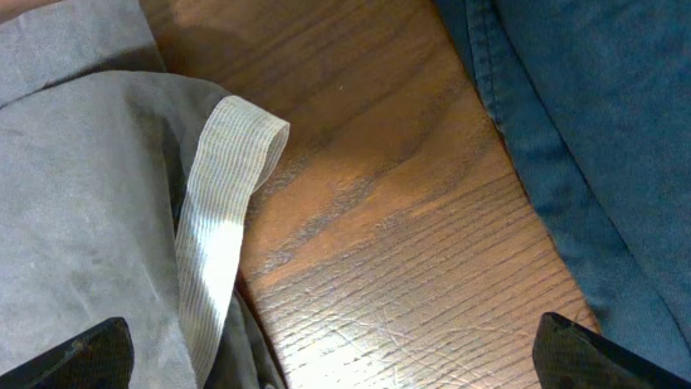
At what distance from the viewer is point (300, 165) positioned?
0.17 m

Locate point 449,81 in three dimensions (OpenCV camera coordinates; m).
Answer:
(0.041, -0.045, 0.165)

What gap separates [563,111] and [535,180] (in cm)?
2.8

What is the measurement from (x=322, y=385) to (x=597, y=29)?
7.06 inches

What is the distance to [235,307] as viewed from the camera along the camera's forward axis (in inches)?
6.67

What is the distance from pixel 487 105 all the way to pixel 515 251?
0.06 m

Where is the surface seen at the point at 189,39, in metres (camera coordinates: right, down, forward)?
(-0.067, -0.066, 0.172)

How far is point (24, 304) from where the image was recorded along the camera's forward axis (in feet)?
0.58

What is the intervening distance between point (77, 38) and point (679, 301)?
263 millimetres

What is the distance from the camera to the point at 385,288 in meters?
0.17

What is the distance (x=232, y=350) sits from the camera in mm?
170

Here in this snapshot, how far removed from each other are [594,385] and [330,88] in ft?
0.43

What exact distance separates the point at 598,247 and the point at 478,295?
0.05 meters

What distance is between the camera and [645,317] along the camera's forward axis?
0.530 ft

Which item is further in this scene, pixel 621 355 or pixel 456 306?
pixel 456 306

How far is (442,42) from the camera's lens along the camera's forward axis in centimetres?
16.5

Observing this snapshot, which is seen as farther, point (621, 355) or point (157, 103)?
point (157, 103)

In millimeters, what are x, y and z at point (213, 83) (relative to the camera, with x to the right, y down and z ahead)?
(-55, -46, 169)

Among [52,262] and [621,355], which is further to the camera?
[52,262]

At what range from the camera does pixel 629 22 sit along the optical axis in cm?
15.7

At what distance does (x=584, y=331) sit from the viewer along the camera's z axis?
8.2cm
